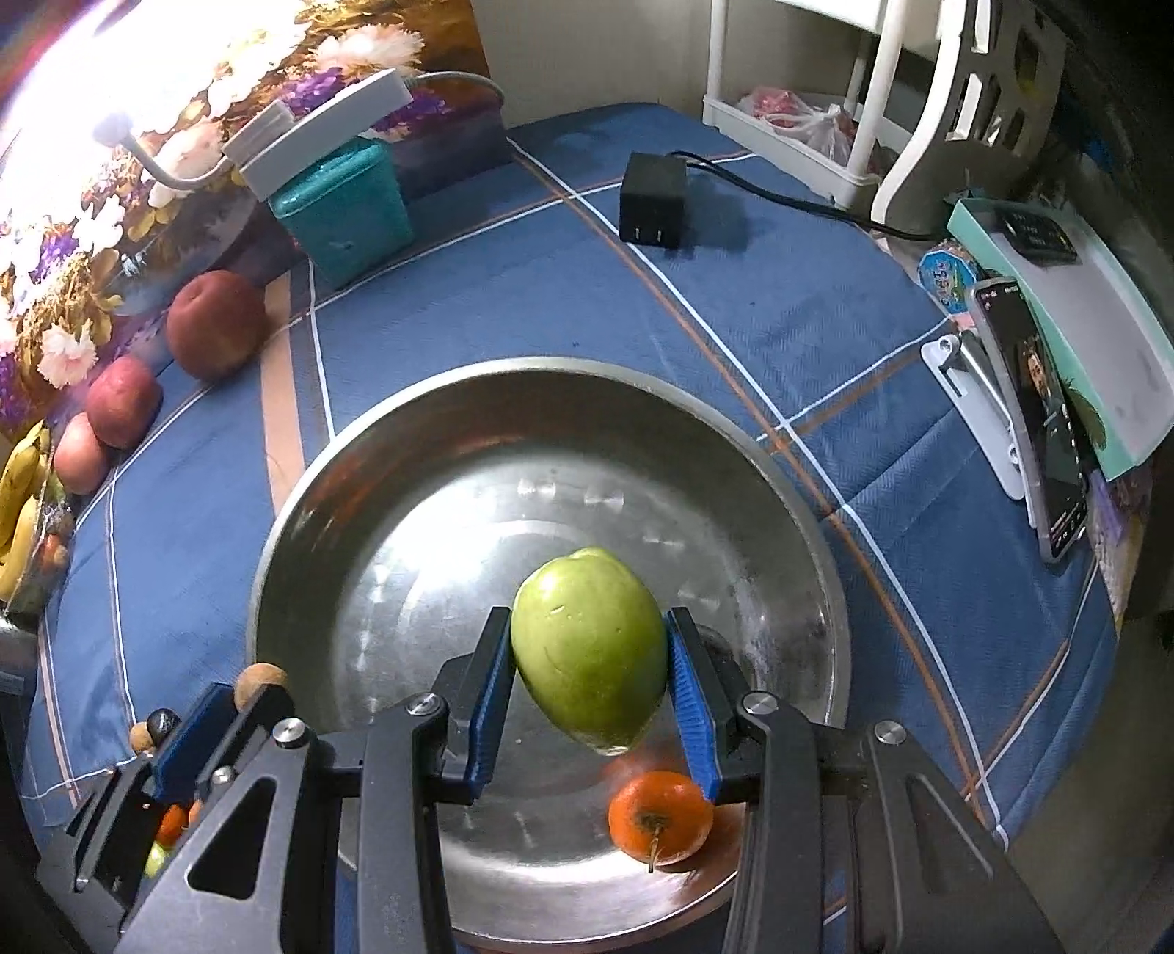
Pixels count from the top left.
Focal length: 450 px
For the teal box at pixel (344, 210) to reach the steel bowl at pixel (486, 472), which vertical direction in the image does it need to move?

down

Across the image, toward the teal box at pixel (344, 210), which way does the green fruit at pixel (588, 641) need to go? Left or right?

left

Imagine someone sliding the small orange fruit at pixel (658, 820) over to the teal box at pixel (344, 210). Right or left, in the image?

left

